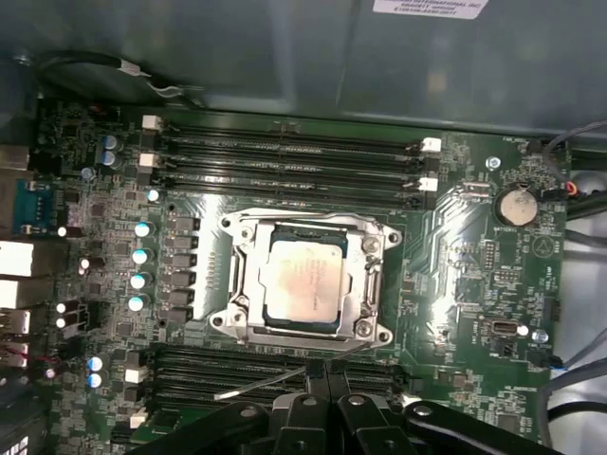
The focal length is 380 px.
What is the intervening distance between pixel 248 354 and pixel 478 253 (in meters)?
0.141

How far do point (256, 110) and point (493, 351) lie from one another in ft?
0.626

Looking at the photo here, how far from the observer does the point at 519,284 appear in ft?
0.688

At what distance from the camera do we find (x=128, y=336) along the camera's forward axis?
0.214 metres

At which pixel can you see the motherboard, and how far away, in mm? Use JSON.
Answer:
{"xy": [455, 238], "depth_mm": 210}

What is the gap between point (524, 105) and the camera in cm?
17.1

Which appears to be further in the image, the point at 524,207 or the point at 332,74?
the point at 524,207

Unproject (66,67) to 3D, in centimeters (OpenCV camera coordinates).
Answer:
(-10.5, -7.3, 16.6)

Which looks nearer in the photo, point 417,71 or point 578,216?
point 417,71

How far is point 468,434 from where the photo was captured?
0.096m

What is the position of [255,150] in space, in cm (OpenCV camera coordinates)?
(-2.5, -4.5, 20.9)

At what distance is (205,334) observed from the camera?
213mm

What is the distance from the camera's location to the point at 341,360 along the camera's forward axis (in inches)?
8.30

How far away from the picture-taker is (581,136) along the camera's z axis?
0.203m

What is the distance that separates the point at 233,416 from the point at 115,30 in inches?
5.56

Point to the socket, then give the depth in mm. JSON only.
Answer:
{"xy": [303, 279], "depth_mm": 204}

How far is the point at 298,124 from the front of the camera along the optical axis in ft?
0.690

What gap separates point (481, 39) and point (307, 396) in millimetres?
126

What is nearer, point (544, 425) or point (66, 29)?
point (66, 29)
